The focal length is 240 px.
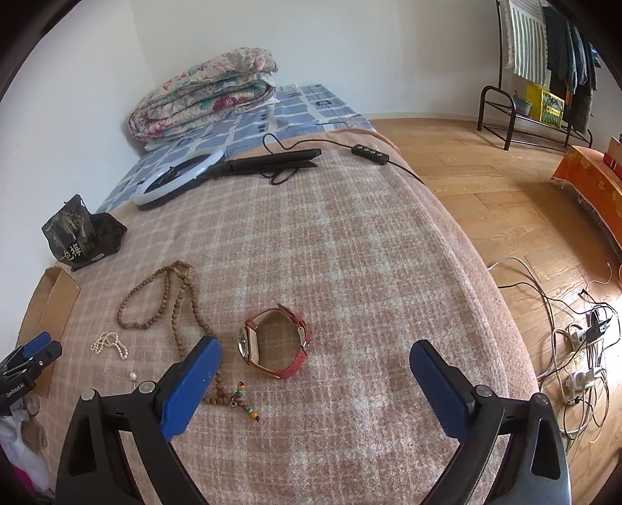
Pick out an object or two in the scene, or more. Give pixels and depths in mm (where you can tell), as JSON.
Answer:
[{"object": "orange-draped stand", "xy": [591, 183]}, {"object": "black clothes rack", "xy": [512, 118]}, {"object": "wooden floor", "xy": [486, 186], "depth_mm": 785}, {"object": "blue checked sheet", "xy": [271, 116], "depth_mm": 708}, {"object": "plaid blanket", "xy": [350, 272], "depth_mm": 227}, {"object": "folded floral quilt", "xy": [206, 93], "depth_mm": 753}]

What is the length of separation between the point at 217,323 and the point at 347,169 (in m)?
0.285

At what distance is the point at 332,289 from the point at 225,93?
1055 mm

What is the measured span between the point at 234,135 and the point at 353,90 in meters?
1.030

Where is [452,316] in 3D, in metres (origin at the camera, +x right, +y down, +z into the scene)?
(0.121, 0.040, 0.180)

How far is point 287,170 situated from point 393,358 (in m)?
0.334

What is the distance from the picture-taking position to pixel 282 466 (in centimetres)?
13.1

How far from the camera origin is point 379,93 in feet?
3.966

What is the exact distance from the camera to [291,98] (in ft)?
2.977

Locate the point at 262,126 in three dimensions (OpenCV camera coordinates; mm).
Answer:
(-158, -459, 654)

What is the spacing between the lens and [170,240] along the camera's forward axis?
1.053ft

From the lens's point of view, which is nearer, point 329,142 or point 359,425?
point 359,425

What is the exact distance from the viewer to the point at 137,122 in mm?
728

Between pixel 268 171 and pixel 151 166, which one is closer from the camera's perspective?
pixel 268 171

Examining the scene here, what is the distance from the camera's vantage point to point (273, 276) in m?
0.240

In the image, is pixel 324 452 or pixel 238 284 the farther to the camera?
pixel 238 284

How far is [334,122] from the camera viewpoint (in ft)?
1.818

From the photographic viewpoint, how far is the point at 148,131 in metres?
0.781
